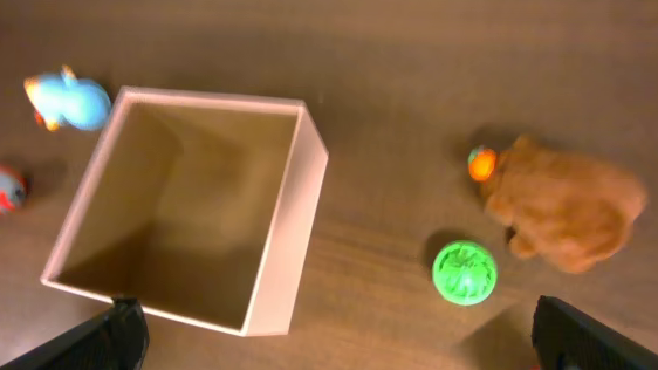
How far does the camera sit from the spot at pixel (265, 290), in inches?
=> 11.3
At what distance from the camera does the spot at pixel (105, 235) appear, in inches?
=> 13.9
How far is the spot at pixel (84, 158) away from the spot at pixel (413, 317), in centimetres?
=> 44.0
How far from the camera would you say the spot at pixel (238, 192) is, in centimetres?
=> 41.9
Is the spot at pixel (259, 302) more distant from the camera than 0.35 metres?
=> No
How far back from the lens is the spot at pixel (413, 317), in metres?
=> 0.342
